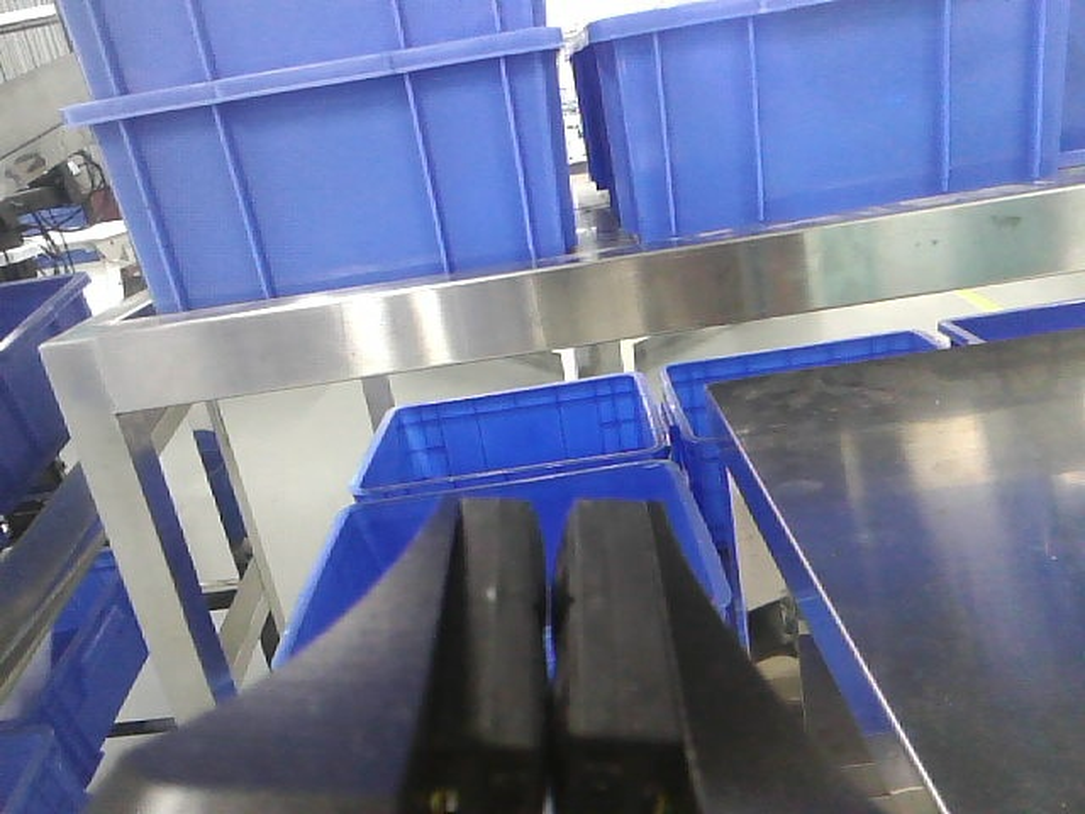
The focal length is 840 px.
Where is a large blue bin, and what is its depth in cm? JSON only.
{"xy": [589, 423], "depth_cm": 137.1}
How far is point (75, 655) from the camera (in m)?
1.121
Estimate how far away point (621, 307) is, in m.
0.578
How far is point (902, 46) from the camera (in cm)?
58.9
